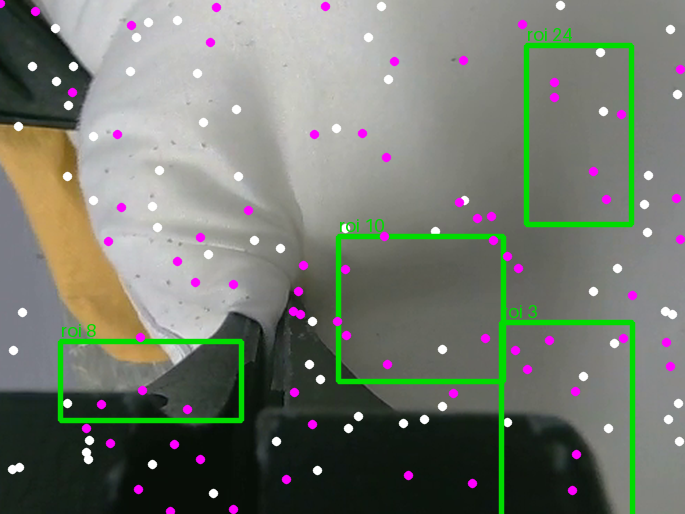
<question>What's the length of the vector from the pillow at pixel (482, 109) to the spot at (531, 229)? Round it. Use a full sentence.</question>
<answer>The pillow at pixel (482, 109) and the spot at (531, 229) are 4 cm apart.</answer>
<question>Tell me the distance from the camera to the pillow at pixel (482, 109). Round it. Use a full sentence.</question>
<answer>The depth at the pillow at pixel (482, 109) is 16 cm.</answer>
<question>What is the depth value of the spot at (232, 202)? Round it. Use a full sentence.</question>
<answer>The camera sees the spot at (232, 202) at a depth of 14 cm.</answer>
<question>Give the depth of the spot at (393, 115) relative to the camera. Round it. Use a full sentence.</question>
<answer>The estimated depth of the spot at (393, 115) from the camera is 15 cm.</answer>
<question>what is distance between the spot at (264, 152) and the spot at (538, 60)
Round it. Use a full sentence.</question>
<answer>As the crow flies, the spot at (264, 152) to the spot at (538, 60) is 8 cm.</answer>
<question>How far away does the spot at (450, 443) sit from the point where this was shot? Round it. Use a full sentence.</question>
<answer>The spot at (450, 443) is at a depth of 3 cm.</answer>
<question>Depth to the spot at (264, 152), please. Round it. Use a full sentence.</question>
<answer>The range from the camera to the spot at (264, 152) is 14 cm.</answer>
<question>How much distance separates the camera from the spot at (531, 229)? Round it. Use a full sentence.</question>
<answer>The spot at (531, 229) appears at a camera distance of 17 cm.</answer>
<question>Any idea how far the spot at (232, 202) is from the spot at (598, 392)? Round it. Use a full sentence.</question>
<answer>Measured in 3D, the distance from the spot at (232, 202) to the spot at (598, 392) is 13 cm.</answer>
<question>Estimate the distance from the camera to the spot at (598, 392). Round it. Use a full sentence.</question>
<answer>The spot at (598, 392) lies at roughly 18 cm from the camera.</answer>
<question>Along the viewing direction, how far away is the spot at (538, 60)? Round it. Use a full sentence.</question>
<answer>The depth of the spot at (538, 60) is 16 cm.</answer>
